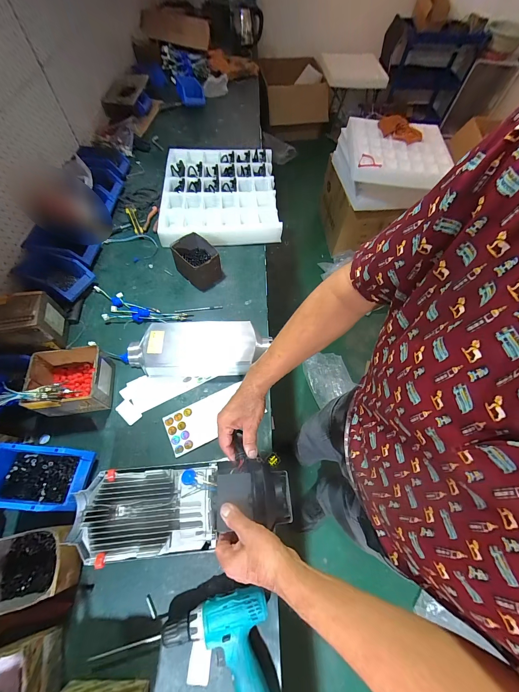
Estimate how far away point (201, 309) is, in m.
0.837
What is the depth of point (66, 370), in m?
0.606
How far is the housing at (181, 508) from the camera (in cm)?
45.4
